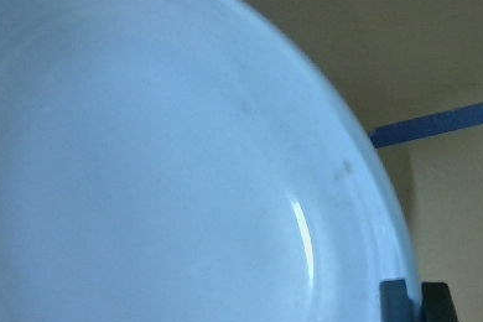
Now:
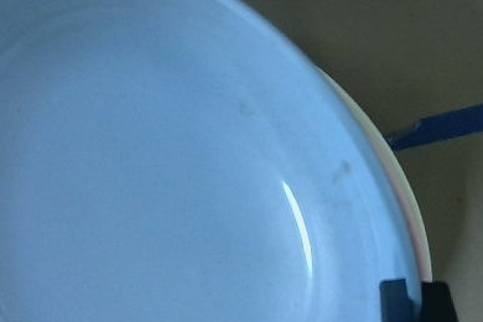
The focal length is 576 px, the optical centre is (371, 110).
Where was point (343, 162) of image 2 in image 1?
moved
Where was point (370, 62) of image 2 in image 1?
[333, 83]
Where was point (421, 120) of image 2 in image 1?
[375, 129]
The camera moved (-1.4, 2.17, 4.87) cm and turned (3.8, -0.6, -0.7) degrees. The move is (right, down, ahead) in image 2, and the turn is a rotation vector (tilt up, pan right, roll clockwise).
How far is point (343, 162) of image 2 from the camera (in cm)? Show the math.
Match in image 1: it moved, so can't triangulate
Depth ≈ 17.4 cm
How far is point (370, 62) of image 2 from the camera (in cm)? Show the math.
Match in image 1: (333, 83)
Lens distortion: small
With the camera's turn undone = (333, 83) rotated by (-3.8, 0.6, 0.7) degrees = (339, 121)
Parallax in y = 121 − 62 = 59 px
Pixels from centre = 121 − 110 = 11 px
Depth = (focal length × move down − pixels from centre × move ahead) / parallax = (576 × 2.17 − 11 × 4.87) / 59 = (1249.92 − 53.57) / 59 = 1196.35 / 59 = 20.3 cm
